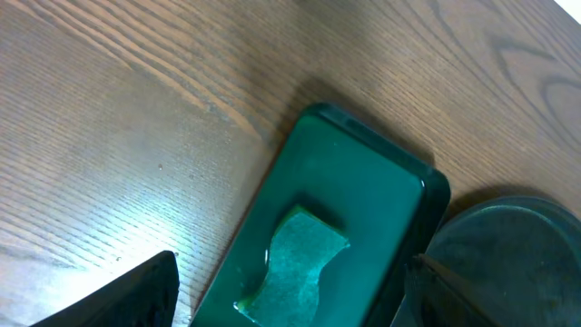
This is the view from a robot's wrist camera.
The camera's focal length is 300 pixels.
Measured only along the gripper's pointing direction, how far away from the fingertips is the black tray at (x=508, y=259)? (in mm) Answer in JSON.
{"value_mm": 216}

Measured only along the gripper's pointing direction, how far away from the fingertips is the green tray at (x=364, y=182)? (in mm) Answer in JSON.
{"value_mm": 215}

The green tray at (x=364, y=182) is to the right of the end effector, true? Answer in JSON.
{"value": true}

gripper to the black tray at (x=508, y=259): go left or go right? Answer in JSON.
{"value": "right"}

